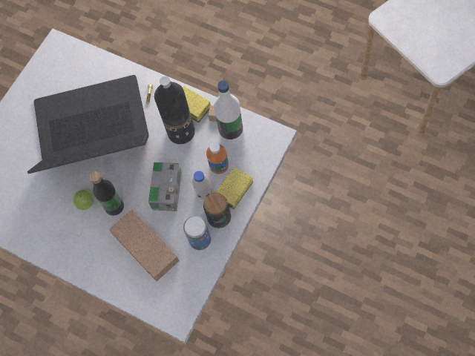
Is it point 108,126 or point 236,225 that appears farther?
point 108,126

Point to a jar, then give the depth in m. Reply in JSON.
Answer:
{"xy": [217, 210], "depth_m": 2.006}

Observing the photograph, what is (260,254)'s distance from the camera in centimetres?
300.5

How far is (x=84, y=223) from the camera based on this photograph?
2.149 meters

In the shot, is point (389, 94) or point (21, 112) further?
point (389, 94)

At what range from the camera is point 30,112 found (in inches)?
91.25

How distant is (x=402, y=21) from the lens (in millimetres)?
2867

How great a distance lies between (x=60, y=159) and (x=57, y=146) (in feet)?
0.430

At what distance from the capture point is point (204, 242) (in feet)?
6.681

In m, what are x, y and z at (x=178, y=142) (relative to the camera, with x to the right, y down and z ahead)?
(-0.184, -0.112, 2.216)

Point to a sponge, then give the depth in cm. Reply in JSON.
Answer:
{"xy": [234, 186], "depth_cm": 212.6}

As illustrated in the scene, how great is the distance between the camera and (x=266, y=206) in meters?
3.088

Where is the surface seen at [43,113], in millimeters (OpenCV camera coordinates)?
(-628, -208, 2298)

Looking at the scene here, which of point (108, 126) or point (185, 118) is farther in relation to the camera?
point (108, 126)

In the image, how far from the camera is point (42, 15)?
3.582 metres

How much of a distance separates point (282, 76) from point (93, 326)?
142.0 cm

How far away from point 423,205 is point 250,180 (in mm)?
1185

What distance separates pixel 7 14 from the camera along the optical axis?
3.602 meters

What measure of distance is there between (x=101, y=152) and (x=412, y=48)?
140.2 centimetres
